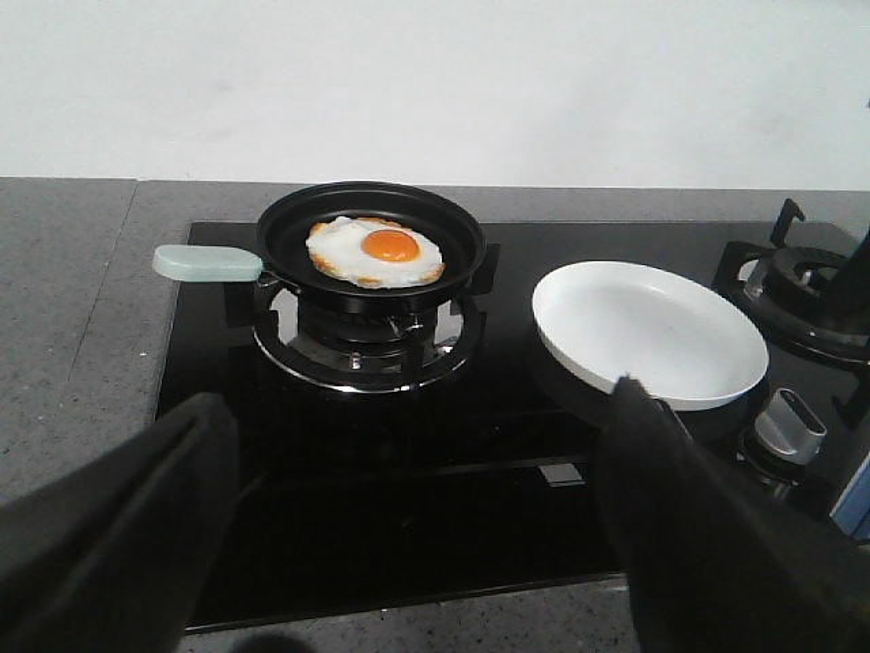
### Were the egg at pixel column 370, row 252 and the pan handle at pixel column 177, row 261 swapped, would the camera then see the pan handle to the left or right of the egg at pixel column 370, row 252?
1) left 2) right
2

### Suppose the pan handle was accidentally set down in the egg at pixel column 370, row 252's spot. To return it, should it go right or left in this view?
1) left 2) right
1

